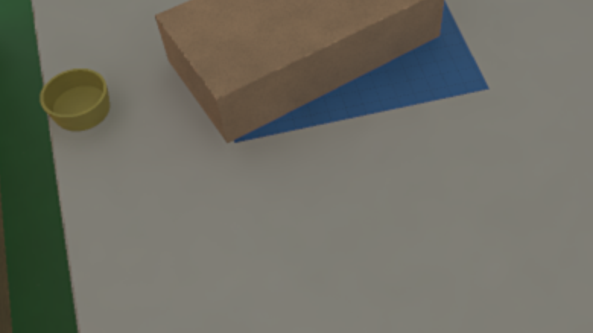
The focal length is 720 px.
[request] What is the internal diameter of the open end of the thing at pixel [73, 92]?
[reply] 4.8 cm
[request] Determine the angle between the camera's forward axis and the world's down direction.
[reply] 35°
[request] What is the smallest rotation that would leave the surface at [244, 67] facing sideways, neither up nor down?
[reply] 90°
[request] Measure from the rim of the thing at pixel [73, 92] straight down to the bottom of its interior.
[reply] 1.7 cm
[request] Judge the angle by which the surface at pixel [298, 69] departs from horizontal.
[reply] 89°
